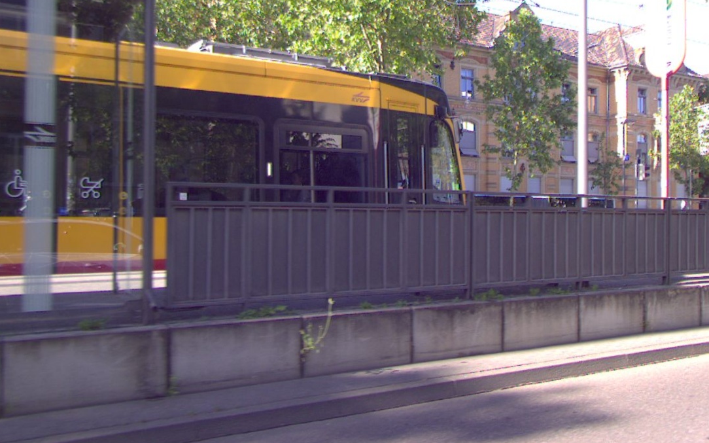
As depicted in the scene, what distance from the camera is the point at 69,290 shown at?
4934 millimetres

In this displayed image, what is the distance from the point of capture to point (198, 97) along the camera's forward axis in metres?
8.40

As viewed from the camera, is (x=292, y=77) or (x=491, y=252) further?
(x=292, y=77)

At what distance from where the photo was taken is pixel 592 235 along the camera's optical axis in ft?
21.9

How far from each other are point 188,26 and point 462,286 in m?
5.49

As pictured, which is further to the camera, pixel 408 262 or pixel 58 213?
pixel 58 213

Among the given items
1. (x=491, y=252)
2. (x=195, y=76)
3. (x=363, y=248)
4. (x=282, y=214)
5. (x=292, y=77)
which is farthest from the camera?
(x=292, y=77)

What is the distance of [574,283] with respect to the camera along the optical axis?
6377 millimetres

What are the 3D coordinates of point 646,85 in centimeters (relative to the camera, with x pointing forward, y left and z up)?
(5808, -2689, 1201)

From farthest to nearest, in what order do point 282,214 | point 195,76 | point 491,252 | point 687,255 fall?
point 195,76, point 687,255, point 491,252, point 282,214

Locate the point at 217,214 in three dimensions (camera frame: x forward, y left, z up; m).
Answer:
(4.78, 1.01, 0.05)

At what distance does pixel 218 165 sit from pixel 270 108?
4.27 metres

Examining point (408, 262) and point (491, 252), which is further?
point (491, 252)

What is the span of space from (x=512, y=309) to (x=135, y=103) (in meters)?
3.67

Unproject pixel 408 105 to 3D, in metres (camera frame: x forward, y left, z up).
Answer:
(10.16, -0.86, 1.78)

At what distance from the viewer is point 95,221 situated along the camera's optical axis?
7.82 metres

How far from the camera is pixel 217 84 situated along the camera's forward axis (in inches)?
333

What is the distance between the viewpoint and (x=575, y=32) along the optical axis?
22.6ft

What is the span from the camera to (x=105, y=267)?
6.31 m

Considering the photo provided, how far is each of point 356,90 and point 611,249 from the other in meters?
4.40

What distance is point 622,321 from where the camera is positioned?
6663 millimetres

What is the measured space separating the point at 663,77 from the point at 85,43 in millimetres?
6934

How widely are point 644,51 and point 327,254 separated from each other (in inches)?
201
